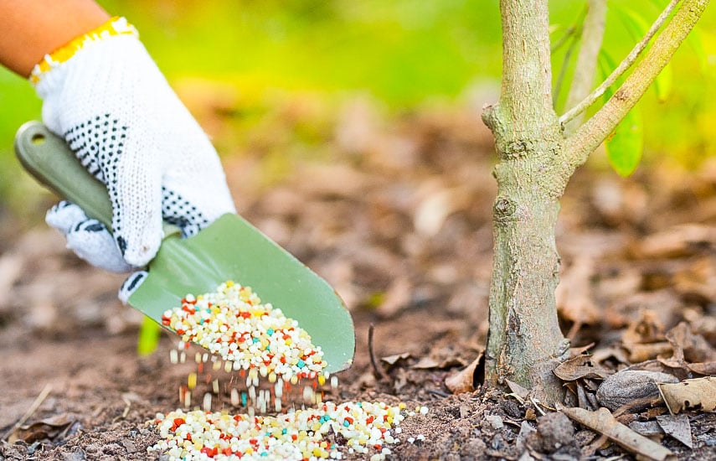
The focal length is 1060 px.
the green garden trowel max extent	0.275 m
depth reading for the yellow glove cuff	0.743 m
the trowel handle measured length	0.130 m
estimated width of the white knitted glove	0.121 m
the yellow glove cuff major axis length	0.078 m
